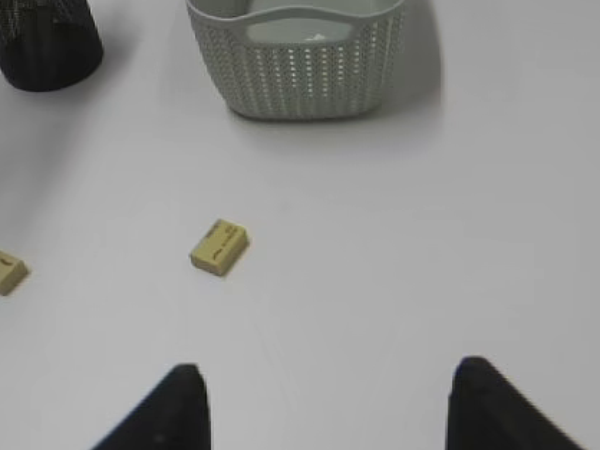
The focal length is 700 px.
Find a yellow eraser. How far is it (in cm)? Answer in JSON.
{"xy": [226, 240], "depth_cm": 41.3}
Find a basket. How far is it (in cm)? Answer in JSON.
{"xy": [286, 56], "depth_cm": 43.6}
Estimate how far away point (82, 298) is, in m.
0.403
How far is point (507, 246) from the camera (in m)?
0.416
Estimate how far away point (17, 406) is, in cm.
36.2
